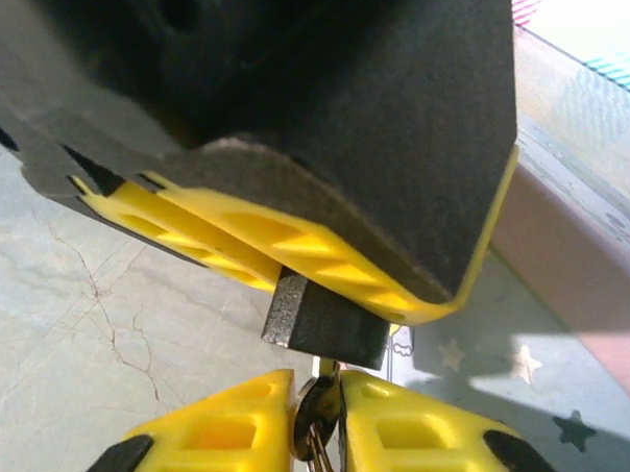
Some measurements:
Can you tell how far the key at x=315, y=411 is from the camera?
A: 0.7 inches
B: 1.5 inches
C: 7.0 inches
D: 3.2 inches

D

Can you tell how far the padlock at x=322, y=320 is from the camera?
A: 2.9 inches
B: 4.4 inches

A

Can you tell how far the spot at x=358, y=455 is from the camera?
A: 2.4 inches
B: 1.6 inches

A

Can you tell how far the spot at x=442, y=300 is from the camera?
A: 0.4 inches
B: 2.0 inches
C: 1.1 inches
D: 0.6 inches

B

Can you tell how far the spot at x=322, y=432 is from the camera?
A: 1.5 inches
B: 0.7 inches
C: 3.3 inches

C

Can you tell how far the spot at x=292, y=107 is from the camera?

1.2 inches

